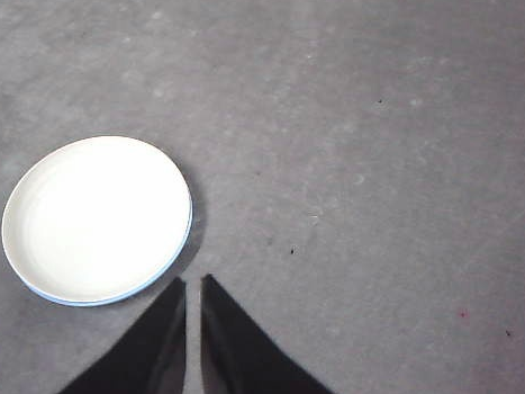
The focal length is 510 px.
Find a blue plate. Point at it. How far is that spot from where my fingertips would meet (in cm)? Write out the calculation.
Where the fingertips would meet: pixel (195, 293), depth ~ 12.3 cm
Blue plate: pixel (184, 232), depth ~ 52.6 cm
Ahead = object depth - fingertip depth = 52.6 - 12.3 = 40.3 cm
Right of the fingertips ~ -0.8 cm
Down from the fingertips ~ 3.3 cm
Total distance = sqrt(ahead**2 + right**2 + down**2) = sqrt(40.3**2 + (-0.8)**2 + 3.3**2) = 40.4 cm
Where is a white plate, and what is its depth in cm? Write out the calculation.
Location: (96, 220)
Edge pixels: (13, 269), (180, 173)
Span in pixels = sqrt((180 - 13)**2 + (269 - 173)**2) = 193 px
Actual span ~ 20.0 cm
Distance = focal length * actual span / span in pixels = 510 * 20.0 / 193 = 52.8 cm
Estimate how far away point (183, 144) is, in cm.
62.0
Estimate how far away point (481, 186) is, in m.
0.526
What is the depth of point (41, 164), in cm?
60.0
